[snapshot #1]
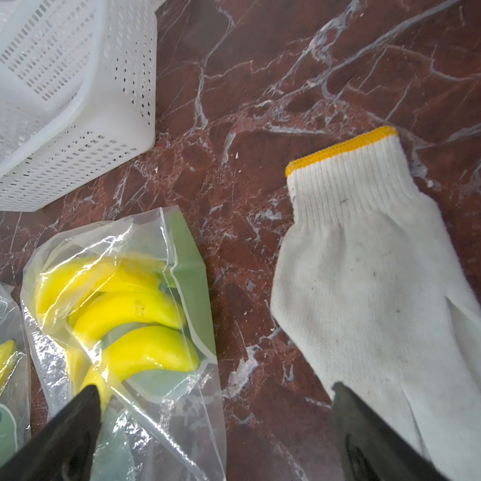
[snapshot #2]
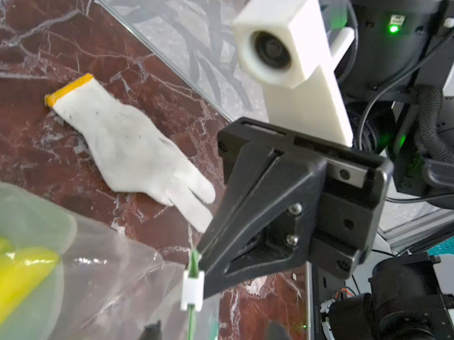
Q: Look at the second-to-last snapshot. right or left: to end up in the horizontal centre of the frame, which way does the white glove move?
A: left
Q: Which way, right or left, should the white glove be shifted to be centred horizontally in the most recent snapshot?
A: right
